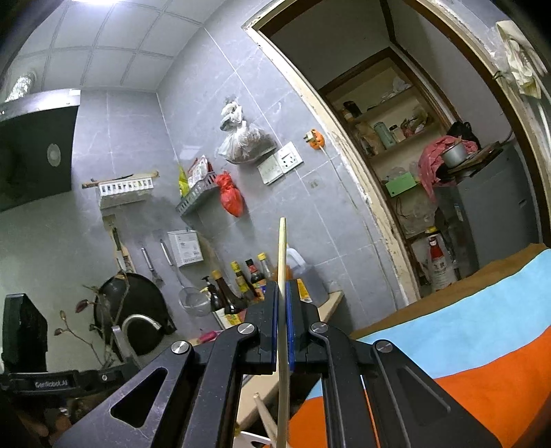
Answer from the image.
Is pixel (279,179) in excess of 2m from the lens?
no
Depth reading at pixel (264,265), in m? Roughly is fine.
Estimated at 0.84m.
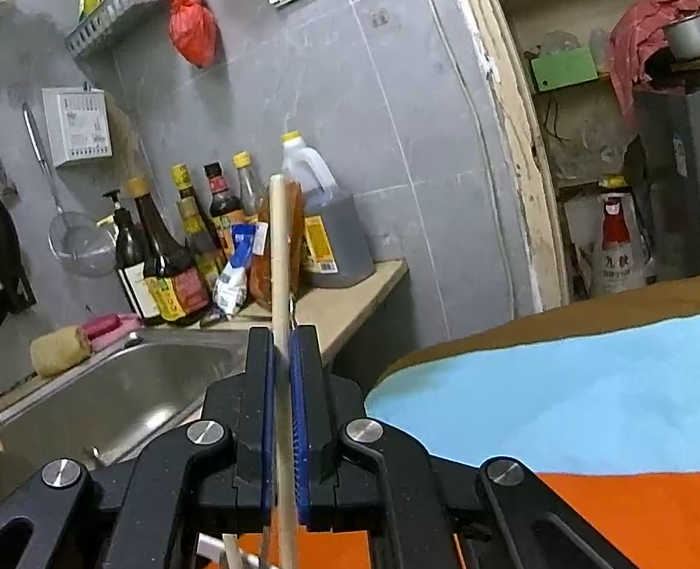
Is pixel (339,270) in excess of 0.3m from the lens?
yes
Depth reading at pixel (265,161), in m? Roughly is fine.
Estimated at 0.80m.
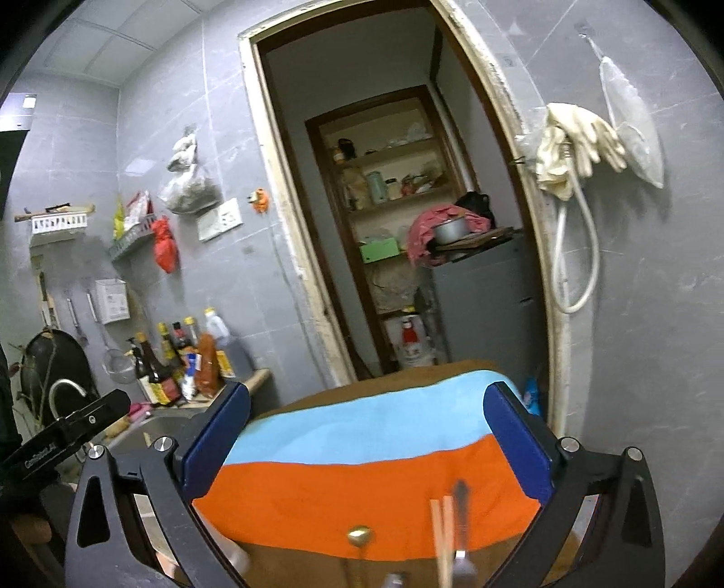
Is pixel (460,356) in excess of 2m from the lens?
no
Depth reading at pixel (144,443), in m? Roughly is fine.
Estimated at 0.62m.
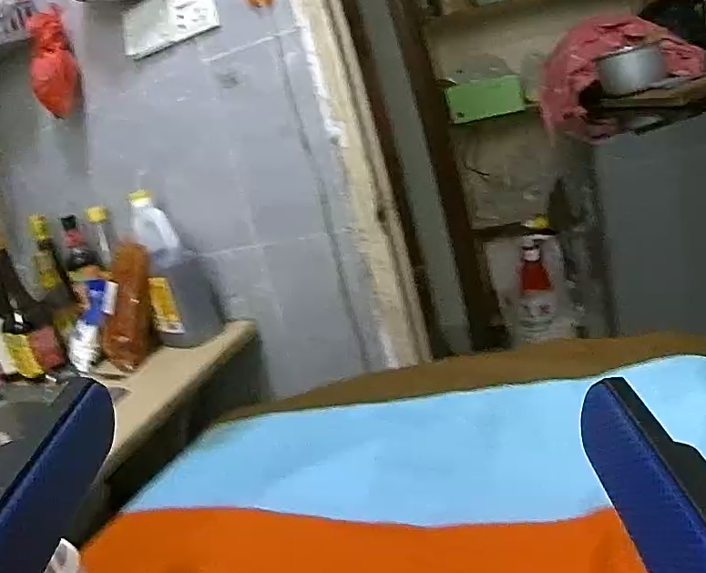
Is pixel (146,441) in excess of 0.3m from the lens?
yes
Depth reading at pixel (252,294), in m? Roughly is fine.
Estimated at 0.90m.
